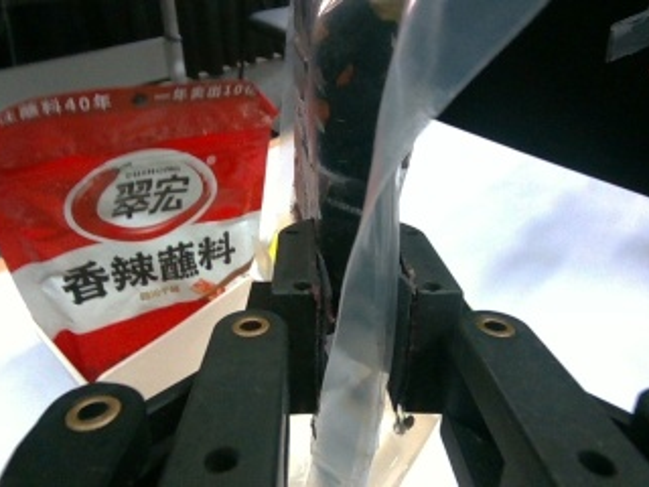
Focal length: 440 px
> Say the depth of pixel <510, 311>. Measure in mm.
403 mm.
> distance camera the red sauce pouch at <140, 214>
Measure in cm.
26.0 cm.
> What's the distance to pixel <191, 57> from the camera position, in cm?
213.2 cm.
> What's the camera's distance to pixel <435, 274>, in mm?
80 mm.
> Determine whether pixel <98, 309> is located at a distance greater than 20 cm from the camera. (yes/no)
Yes.
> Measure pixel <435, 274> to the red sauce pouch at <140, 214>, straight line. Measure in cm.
22.4 cm.
